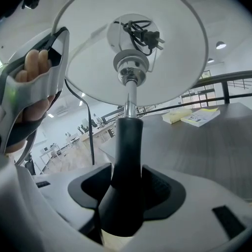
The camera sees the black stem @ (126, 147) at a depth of 82 millimeters.
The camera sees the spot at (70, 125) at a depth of 4563 millimeters.
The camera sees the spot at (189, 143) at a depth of 273 millimeters.
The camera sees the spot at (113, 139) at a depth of 731 millimeters.
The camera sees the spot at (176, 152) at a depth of 270 millimeters.
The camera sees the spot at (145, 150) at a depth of 386 millimeters.
